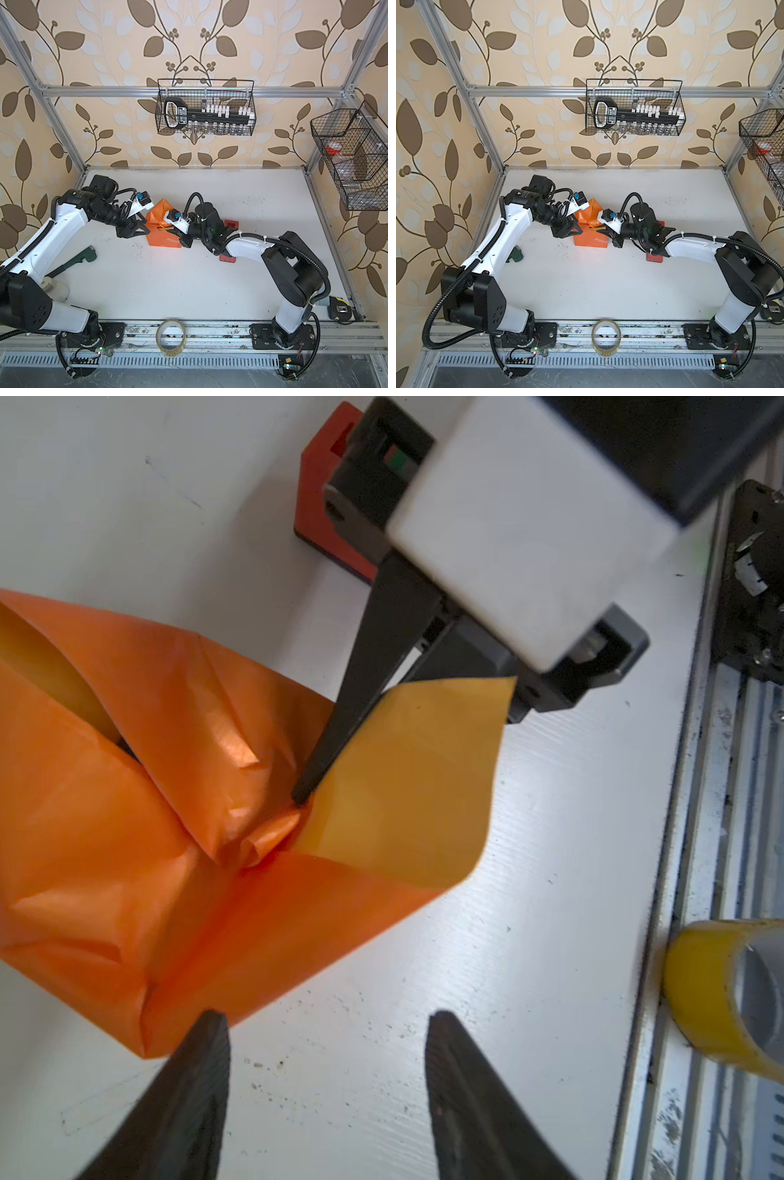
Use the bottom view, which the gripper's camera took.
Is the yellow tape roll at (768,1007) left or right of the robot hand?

right

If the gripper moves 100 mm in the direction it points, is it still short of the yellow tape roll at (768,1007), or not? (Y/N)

Y

